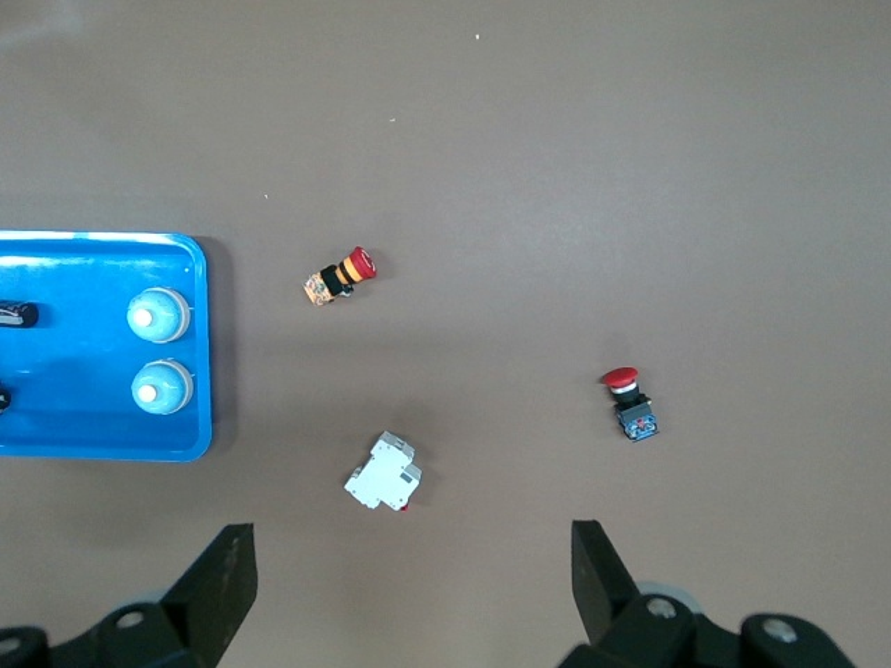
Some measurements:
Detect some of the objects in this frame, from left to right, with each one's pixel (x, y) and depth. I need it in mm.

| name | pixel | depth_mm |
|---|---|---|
| black cylindrical object | [17, 315] | 607 |
| blue plastic tray | [68, 376] | 646 |
| light blue bottle | [160, 315] | 591 |
| light blue bottle | [164, 386] | 597 |
| toy figurine | [333, 281] | 593 |
| toy figurine | [390, 476] | 609 |
| toy figurine | [634, 414] | 596 |

